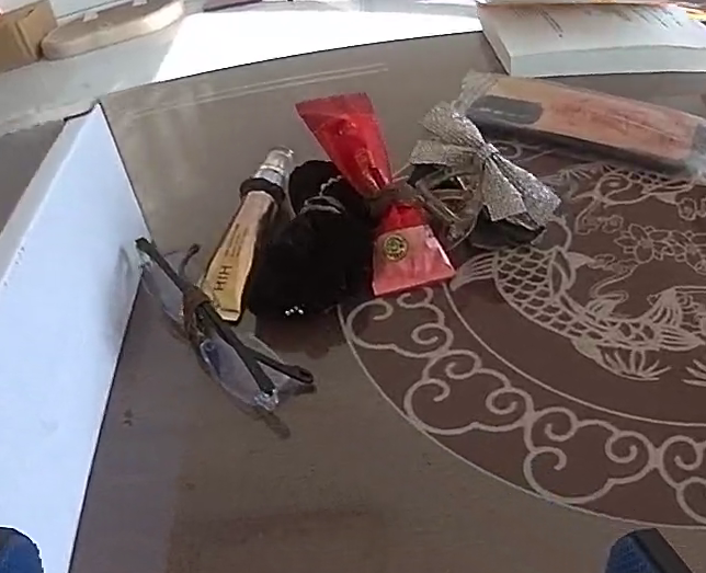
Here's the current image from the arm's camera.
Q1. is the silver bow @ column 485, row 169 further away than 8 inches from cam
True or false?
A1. True

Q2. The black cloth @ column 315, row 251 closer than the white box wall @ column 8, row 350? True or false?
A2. False

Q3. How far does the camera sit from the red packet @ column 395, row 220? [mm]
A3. 351 millimeters

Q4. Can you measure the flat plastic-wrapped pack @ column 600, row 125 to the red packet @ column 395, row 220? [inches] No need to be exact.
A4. 7 inches

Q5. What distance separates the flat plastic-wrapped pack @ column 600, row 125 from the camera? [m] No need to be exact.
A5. 0.43 meters

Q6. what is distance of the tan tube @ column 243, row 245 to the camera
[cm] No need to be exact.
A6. 38 centimeters

